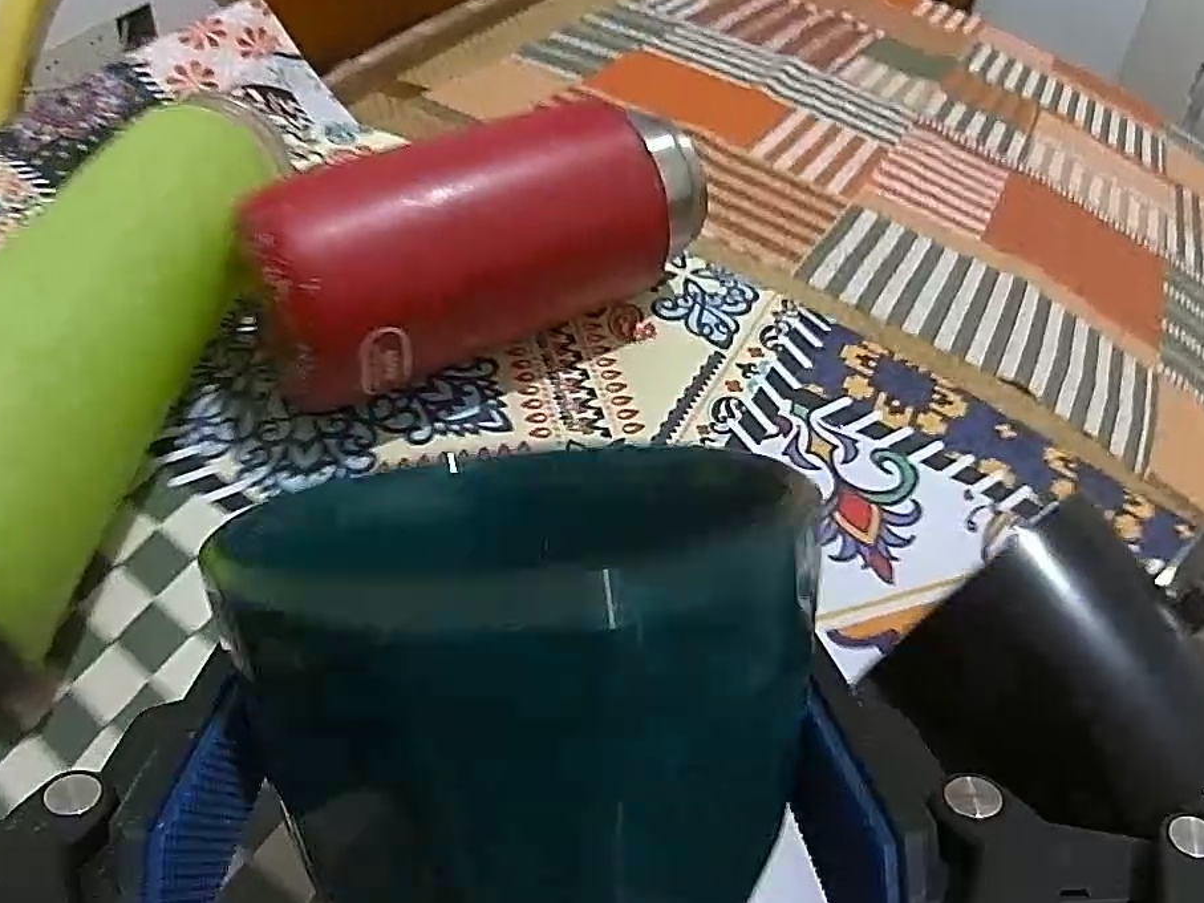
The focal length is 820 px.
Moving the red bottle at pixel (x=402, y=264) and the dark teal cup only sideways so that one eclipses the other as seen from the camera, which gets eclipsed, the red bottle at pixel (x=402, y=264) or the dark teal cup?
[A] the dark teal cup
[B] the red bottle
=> [B]
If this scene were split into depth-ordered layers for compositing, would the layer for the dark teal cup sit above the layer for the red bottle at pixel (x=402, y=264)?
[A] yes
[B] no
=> [A]
